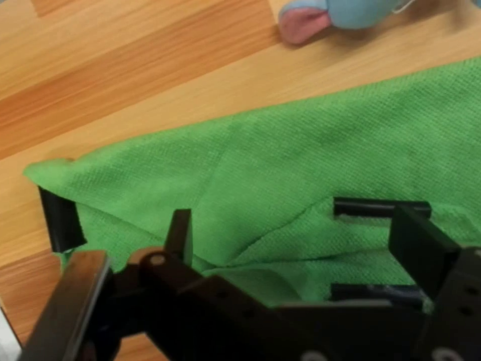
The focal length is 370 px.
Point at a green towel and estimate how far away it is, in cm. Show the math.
Pixel: (313, 150)
Edges: (288, 103), (331, 283)
Apparent span = sqrt((331 - 288)^2 + (283 - 103)^2) = 185 px
True span ≈ 11.0 cm
Distance = focal length * true span / apparent span = 370 * 11.0 / 185 = 22.0 cm
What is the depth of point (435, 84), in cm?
20.0
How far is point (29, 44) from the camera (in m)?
0.225
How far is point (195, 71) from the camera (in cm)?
22.3
